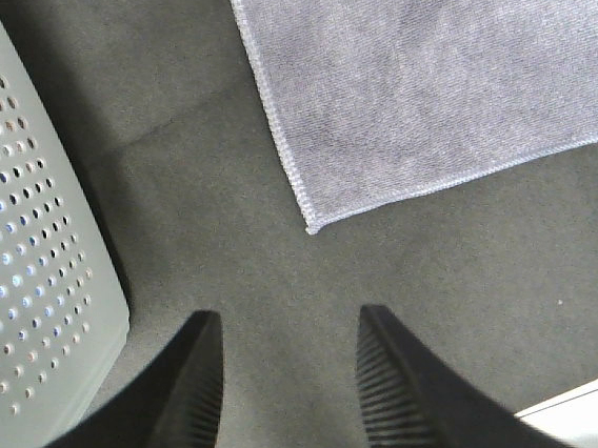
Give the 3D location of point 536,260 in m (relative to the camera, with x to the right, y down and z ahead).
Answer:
(0.130, 0.020, 0.291)

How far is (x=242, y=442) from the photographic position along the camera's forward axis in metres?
0.350

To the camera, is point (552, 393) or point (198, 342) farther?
point (552, 393)

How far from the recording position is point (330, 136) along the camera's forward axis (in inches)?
10.90

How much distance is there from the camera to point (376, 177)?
0.282 metres

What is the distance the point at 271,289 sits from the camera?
1.027 feet

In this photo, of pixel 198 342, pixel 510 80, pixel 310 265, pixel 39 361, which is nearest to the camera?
pixel 198 342

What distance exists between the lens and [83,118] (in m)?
0.291

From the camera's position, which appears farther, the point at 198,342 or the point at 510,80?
the point at 510,80

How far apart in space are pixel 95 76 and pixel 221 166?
0.277 feet

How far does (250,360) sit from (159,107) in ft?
0.537

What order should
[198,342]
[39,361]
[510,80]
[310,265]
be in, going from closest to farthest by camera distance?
1. [198,342]
2. [39,361]
3. [510,80]
4. [310,265]

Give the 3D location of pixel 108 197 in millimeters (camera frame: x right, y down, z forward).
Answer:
(-112, -16, 305)

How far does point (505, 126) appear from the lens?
268mm

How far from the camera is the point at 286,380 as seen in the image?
0.332m

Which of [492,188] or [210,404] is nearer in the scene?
[210,404]

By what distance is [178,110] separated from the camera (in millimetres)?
284

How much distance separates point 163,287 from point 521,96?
0.227 metres

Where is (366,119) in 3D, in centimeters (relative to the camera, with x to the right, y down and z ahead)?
(3.6, -5.5, 27.2)

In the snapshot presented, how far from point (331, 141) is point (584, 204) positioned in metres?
0.136

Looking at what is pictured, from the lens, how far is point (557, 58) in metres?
0.255

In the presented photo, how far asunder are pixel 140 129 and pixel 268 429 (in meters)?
0.207

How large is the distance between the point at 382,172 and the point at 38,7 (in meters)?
0.204
